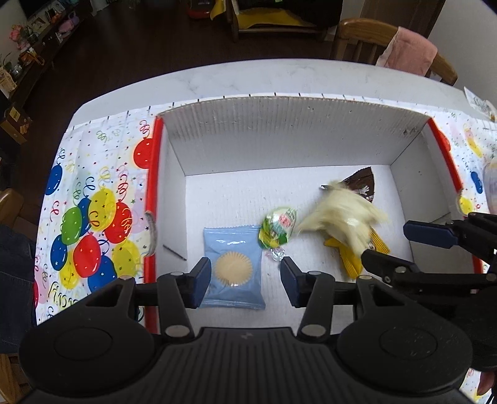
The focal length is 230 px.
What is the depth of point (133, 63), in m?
1.460
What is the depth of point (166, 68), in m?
1.399
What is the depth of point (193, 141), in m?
0.213
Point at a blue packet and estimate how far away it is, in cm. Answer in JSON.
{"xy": [237, 244], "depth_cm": 23.0}
